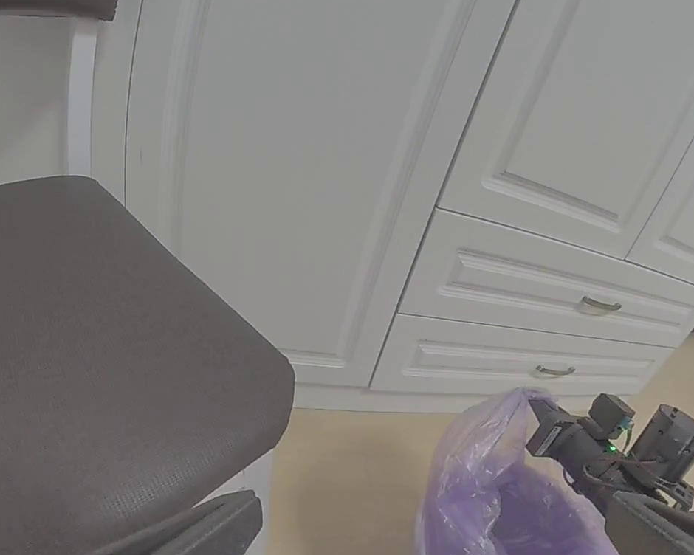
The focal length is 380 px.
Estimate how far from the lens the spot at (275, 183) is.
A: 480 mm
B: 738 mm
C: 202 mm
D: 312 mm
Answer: A
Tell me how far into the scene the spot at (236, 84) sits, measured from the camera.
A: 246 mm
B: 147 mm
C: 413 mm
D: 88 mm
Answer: C
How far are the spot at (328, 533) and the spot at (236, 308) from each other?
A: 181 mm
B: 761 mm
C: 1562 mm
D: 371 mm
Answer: D
